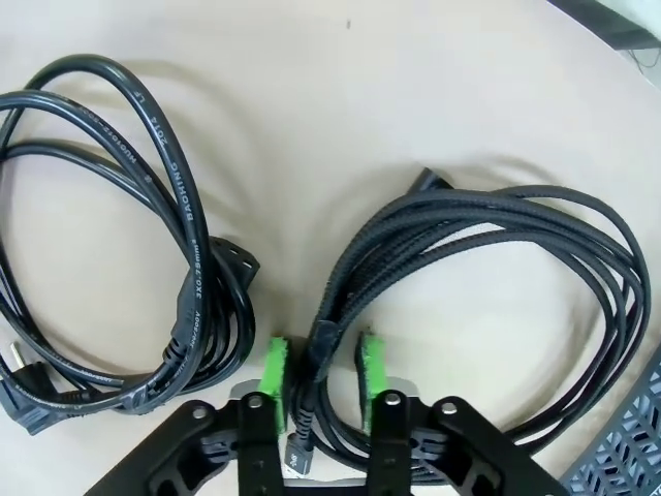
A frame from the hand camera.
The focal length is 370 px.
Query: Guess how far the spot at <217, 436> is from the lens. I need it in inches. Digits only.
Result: 3.4
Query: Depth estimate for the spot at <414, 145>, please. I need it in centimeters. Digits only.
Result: 13.1
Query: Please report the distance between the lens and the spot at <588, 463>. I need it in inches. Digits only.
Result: 7.8
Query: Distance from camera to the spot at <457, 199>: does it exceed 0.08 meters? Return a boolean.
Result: true
